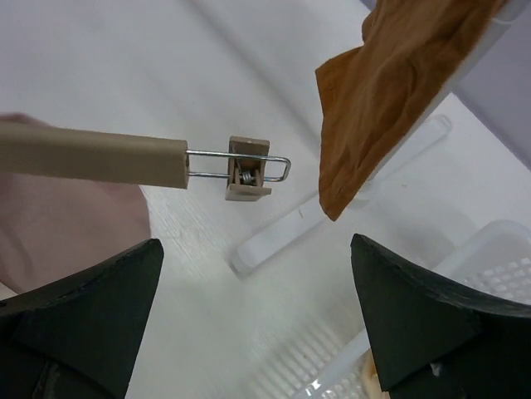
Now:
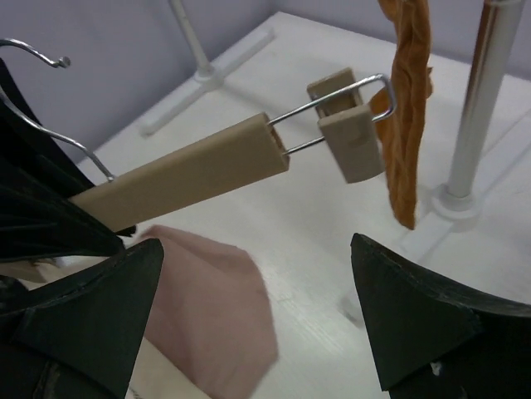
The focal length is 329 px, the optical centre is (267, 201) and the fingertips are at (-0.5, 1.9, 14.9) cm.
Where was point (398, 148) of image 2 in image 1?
[359, 142]
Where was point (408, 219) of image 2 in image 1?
[336, 211]
